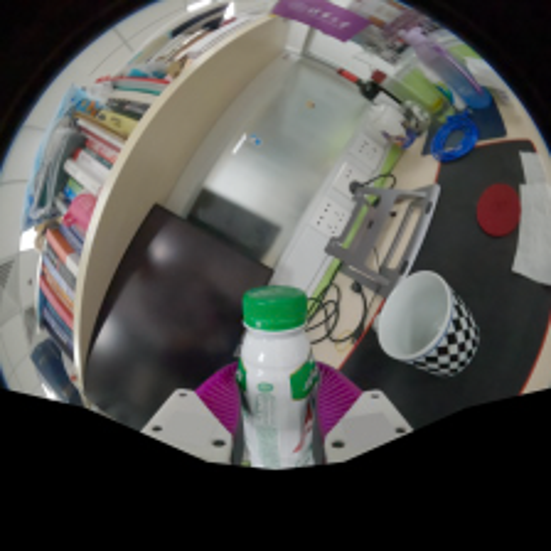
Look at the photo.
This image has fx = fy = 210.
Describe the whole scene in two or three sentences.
A gripper with purple ribbed fingers holds a white bottle over a cluttered desk. A cup, a gray stand, power sockets and cables are on or around the desk, along with a dark screen. Rows of books stand on the left behind a pale partition.
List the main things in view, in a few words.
Bottle, cup, gray stand, books, sockets, cables, dark screen, red disc
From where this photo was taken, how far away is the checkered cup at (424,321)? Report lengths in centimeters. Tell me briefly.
The depth is 17.4 centimeters.
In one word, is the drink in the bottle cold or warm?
Unknown
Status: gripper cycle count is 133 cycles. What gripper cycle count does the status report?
133 cycles
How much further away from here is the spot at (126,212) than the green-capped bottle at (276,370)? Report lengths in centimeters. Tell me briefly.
The spot at (126,212) sits 22.2 centimeters further back.
